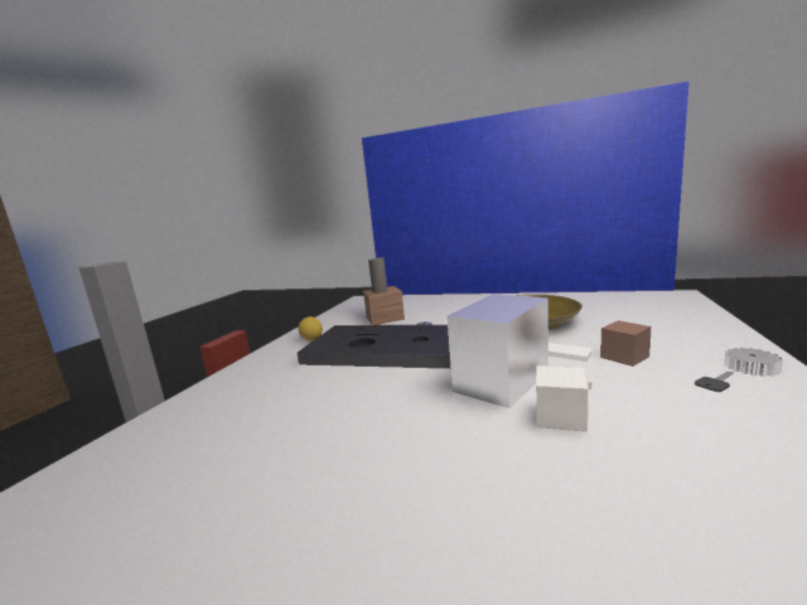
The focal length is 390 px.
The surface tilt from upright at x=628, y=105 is 0°.
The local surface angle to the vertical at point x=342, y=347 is 89°.
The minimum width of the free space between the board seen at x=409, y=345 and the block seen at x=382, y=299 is 5.4 cm.
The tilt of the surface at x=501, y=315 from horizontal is 0°.
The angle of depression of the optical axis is 14°.
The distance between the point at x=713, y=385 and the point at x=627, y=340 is 8.7 cm.
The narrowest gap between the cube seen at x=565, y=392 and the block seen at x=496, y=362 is 1.9 cm.
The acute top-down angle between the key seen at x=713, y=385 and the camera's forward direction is 63°.
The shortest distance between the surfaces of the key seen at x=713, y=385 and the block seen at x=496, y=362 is 13.9 cm.
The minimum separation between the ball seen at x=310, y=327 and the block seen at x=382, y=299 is 9.0 cm.
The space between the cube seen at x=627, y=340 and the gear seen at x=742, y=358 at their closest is 6.9 cm.
